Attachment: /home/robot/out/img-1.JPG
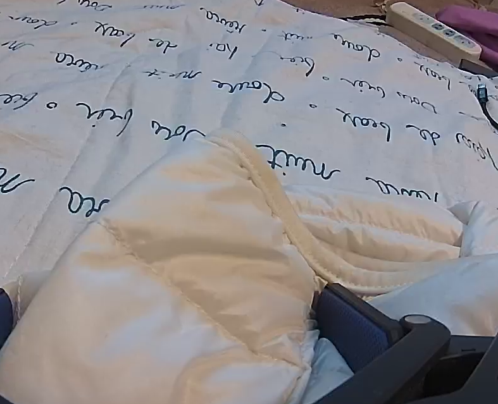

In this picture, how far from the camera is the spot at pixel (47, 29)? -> Roughly 32cm.
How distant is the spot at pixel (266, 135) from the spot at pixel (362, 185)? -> About 6cm.
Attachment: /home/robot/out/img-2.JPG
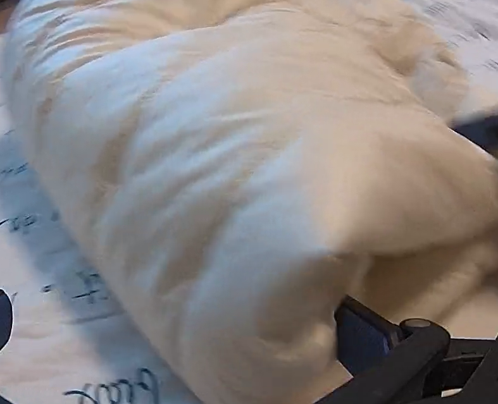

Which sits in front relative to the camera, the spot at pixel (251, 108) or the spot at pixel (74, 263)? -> The spot at pixel (251, 108) is nearer.
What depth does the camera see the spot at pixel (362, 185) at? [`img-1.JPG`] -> Its depth is about 24cm.
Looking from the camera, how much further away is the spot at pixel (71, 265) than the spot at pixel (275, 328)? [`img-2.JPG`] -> Estimated 10cm.
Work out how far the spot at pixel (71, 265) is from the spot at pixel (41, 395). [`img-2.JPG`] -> It's about 8cm.
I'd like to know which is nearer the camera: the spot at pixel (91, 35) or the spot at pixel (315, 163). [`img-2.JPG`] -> the spot at pixel (315, 163)
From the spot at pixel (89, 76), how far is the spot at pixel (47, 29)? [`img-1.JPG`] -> Straight line: 9cm.
